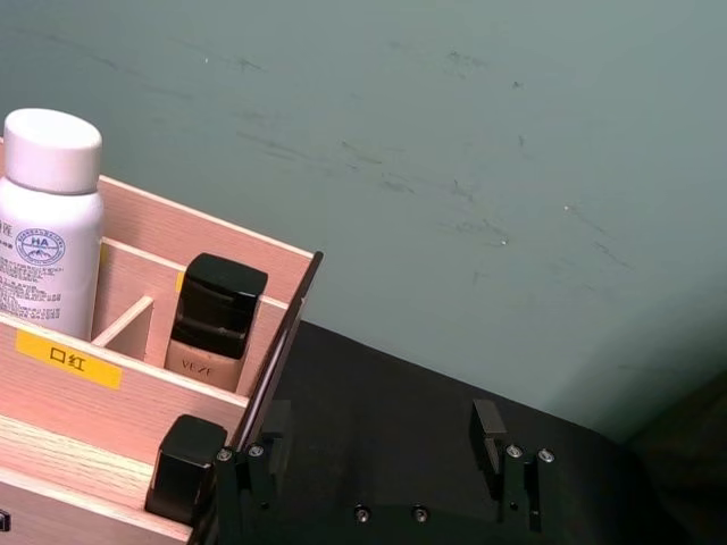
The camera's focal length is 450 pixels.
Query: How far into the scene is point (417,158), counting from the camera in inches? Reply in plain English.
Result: Point (417,158) appears at a camera distance of 16.0 in.
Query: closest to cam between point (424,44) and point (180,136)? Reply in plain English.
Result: Looking at point (424,44) and point (180,136), what sits nearer the lens is point (424,44).
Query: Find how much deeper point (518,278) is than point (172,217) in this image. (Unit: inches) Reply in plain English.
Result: The additional distance from the camera to point (518,278), beyond point (172,217), is 6.0 in.
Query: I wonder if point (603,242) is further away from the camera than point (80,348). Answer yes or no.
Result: Yes.
